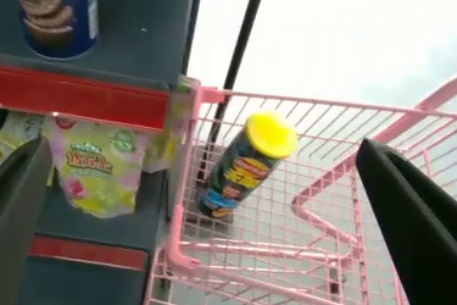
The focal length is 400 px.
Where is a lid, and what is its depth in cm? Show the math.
Position in the image: (272, 134)
Endpoints: (252, 116), (290, 154)
Apparent size = √((290 − 252)² + (154 − 116)²) = 54 px
Physical size ≈ 6.4 cm
Distance = focal length × physical size / apparent size = 400 × 6.4 / 54 = 47.4 cm
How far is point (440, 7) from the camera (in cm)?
224.4
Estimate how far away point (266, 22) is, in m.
2.007
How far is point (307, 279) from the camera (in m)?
1.200
